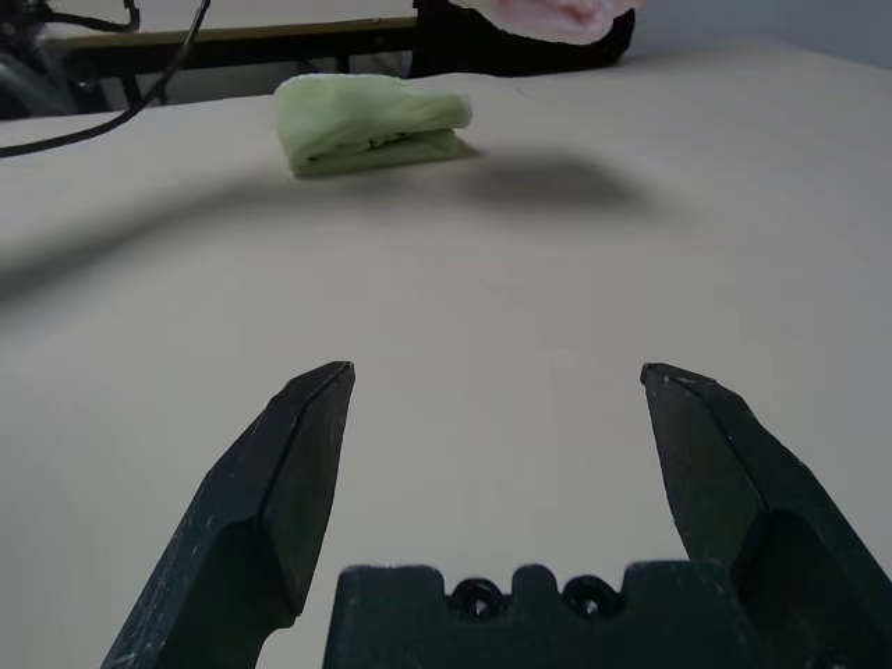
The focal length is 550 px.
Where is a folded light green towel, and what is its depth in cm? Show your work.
Location: (372, 124)
Endpoints: (277, 130), (470, 106)
Apparent size = √((470 - 277)² + (130 - 106)²) = 194 px
True size ≈ 18.4 cm
Distance = focal length · true size / apparent size = 550 · 18.4 / 194 = 52.2 cm
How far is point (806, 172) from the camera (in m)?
0.529
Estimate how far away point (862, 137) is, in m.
0.619
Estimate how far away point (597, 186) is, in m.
0.473
